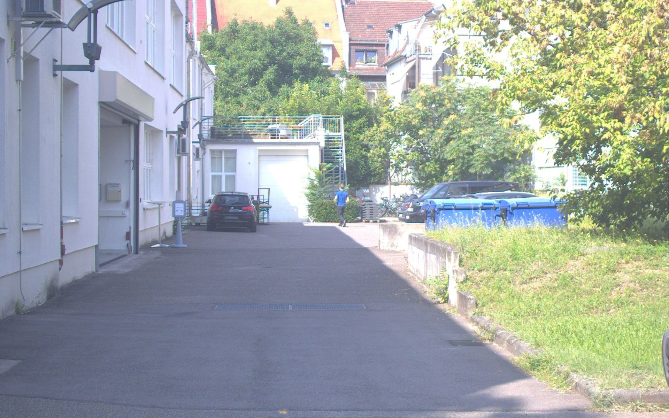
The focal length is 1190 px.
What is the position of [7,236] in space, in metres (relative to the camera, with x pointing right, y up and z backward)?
(-3.79, -0.37, -13.94)

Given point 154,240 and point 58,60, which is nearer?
point 58,60

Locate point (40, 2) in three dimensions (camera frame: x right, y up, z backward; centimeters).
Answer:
(-350, 241, -1433)

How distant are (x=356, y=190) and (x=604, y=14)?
4043cm

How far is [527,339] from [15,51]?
6.97m

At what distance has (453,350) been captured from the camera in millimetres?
12427

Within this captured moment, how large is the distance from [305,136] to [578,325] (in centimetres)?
5659

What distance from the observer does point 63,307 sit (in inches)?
627

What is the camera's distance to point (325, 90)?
244 feet

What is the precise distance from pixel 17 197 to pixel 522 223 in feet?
31.2

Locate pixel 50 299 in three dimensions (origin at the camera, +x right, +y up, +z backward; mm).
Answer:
(-3893, -1303, -16473)

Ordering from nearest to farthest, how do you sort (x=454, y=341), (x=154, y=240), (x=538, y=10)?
(x=454, y=341)
(x=538, y=10)
(x=154, y=240)

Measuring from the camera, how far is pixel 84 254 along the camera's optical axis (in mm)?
19994

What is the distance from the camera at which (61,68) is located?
17172mm

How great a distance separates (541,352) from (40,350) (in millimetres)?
4708

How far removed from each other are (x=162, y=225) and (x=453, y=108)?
115ft

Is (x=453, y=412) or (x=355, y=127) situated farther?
(x=355, y=127)

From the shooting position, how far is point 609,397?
28.5ft

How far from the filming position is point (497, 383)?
10.1 metres

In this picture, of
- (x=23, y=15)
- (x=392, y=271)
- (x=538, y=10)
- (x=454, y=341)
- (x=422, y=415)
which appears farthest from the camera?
(x=392, y=271)

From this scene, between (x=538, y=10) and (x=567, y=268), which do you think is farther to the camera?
(x=538, y=10)

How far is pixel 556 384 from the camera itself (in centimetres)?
988

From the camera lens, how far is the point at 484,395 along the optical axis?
946cm
